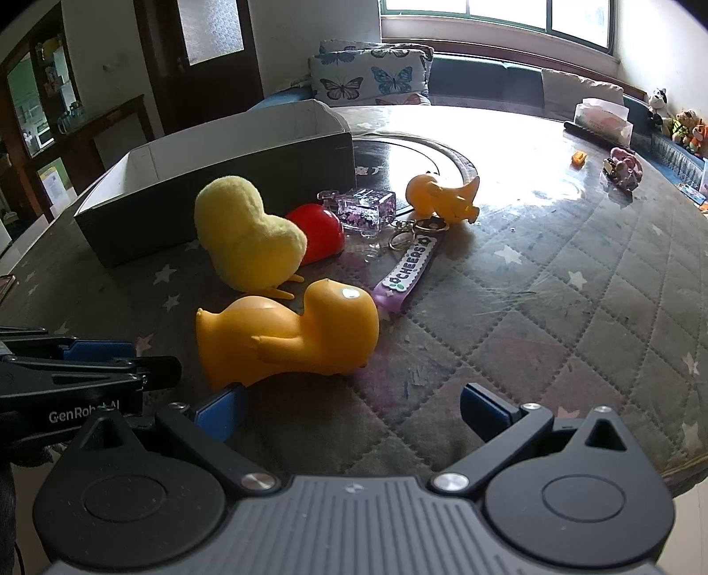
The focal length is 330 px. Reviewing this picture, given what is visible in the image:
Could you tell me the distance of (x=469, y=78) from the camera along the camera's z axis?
4.842ft

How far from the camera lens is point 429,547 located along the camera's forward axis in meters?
0.04

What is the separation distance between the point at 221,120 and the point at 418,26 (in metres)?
2.39

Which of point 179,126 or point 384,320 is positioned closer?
point 384,320

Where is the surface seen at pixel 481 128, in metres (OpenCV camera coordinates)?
(0.220, -0.305, 0.475)

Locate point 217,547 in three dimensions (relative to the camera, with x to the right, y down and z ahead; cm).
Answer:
(-2.1, 3.7, 3.7)

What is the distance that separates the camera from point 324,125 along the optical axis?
36.5 centimetres

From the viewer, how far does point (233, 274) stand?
7.82 inches

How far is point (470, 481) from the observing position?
5.6 centimetres

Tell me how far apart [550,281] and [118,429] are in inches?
10.40

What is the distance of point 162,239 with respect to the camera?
27.6 cm

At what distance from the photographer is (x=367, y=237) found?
0.868ft

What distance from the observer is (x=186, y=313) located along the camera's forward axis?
22.4 centimetres

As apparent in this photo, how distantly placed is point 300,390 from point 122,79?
2839 mm

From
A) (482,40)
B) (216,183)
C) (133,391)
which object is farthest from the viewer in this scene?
(482,40)

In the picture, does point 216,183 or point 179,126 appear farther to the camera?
point 179,126

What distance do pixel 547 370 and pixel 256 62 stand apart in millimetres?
2276

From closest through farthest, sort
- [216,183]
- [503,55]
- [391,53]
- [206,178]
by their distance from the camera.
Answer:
[216,183]
[206,178]
[391,53]
[503,55]

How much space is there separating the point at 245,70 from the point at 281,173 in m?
2.21

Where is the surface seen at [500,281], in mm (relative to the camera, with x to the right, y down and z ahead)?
(107, -18, 221)

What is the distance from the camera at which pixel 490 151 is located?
391 millimetres

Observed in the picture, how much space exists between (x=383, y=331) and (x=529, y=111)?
2.05m

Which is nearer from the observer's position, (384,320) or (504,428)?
(504,428)
